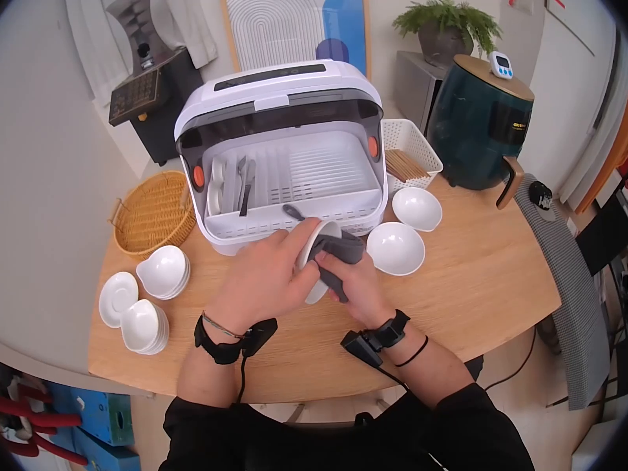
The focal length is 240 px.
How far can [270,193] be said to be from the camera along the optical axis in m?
0.524

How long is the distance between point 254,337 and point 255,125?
0.568m

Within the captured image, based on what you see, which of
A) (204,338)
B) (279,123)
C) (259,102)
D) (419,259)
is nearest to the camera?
(204,338)

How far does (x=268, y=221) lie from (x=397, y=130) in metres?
0.422

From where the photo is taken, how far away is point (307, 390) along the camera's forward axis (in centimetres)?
34.1

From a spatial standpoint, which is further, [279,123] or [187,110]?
[279,123]

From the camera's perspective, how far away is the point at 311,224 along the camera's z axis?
0.286 meters

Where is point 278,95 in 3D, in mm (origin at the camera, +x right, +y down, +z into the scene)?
(-50, -199, 301)

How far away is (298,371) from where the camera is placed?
0.360 metres

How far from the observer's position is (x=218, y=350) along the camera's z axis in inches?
9.04

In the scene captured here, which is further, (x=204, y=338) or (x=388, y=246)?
(x=388, y=246)

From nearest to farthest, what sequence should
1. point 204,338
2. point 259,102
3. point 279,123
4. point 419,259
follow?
point 204,338 < point 259,102 < point 419,259 < point 279,123

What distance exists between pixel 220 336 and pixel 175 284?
0.240 meters

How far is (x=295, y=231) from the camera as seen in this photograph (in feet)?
0.884

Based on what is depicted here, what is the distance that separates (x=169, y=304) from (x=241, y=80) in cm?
45.9

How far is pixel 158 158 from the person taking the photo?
0.816m

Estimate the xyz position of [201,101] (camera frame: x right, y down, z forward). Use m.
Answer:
(-0.177, -0.212, 0.310)

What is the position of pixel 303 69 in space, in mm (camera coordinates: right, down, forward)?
(-15, -263, 318)

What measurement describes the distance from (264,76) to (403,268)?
16.51 inches

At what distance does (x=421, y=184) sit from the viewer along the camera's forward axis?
51.0cm

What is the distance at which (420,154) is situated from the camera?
55.6 cm

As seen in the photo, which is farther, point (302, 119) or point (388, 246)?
point (302, 119)

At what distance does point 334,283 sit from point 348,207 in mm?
193
